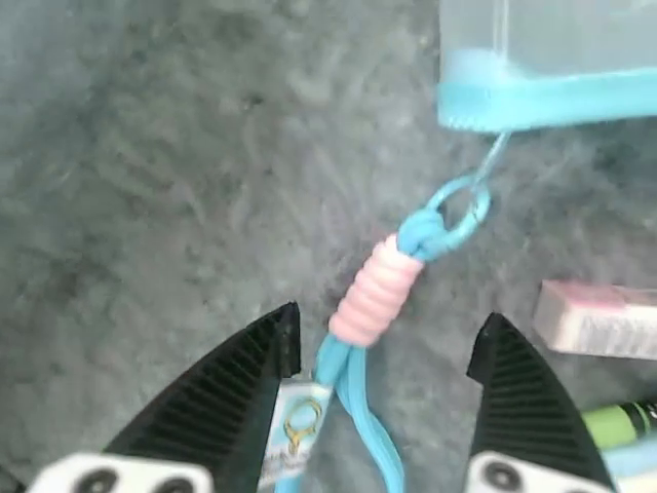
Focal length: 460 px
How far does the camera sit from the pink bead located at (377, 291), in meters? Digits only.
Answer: 0.136
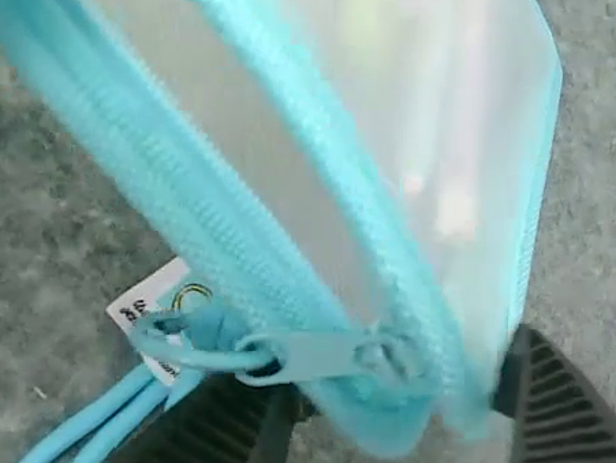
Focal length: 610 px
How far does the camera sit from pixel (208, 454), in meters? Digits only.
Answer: 0.096
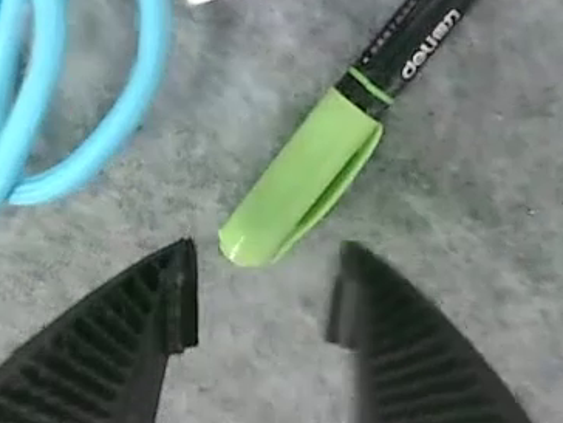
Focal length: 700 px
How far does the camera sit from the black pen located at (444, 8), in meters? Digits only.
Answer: 0.134
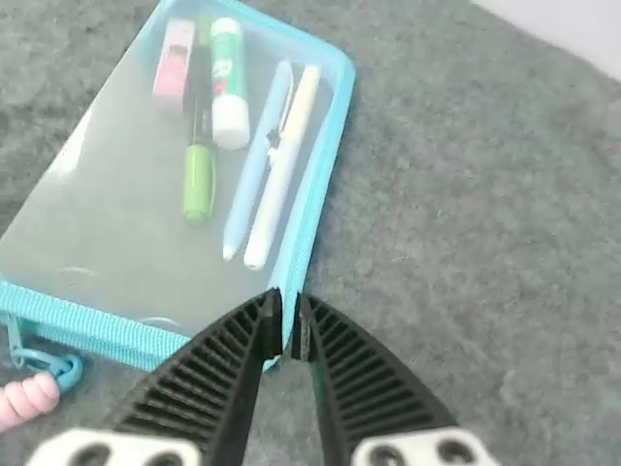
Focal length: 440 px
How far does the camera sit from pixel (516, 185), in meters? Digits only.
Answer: 0.291
